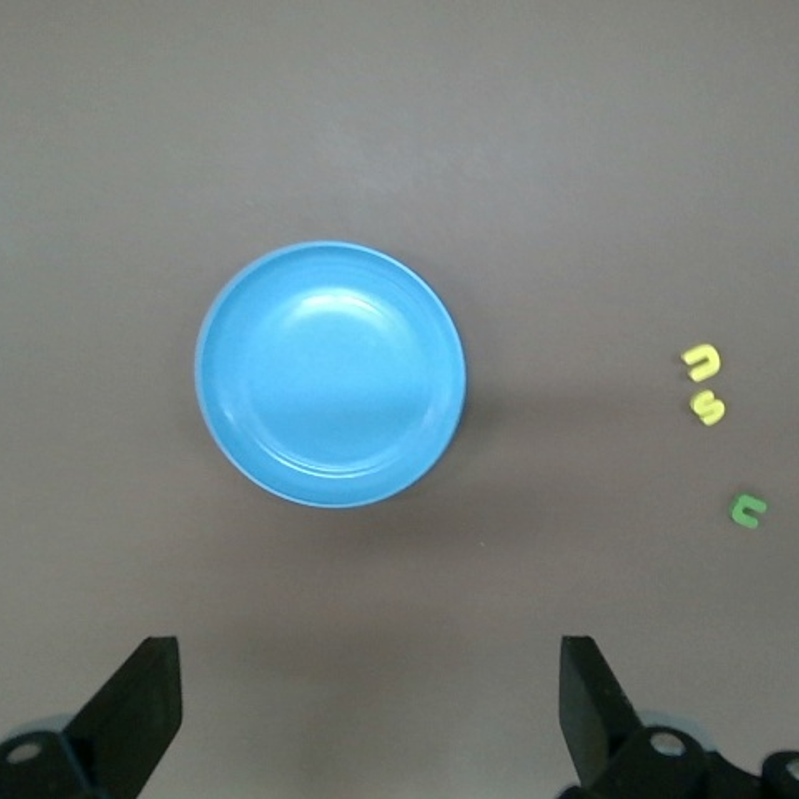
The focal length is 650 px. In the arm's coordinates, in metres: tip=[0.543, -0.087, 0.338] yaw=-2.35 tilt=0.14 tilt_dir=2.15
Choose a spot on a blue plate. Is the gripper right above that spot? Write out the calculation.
Blue plate: at (330, 375)
Going straight down, the gripper lands at: (412, 388)
Gap right in the image ≈ -0.062 m
Gap up in the image ≈ 0.012 m
Image right, in the arm's axes = (cos(yaw), sin(yaw)) = (cos(-2.35), sin(-2.35)) = (-0.703, -0.711)
Image up, in the arm's axes = (-sin(yaw), cos(yaw)) = (0.711, -0.703)
Move = gap right × image right + gap up × image up = -0.062 × (-0.703, -0.711) + 0.012 × (0.711, -0.703) = (0.052, 0.036) m
Goal = tip + move = (0.543, -0.087) + (0.052, 0.036) = (0.595, -0.051) m
Distance to move = √(0.052² + 0.036²) = 0.063 m
Lined up (within 0.02 m)? 0.063 ≥ 0.02, so no
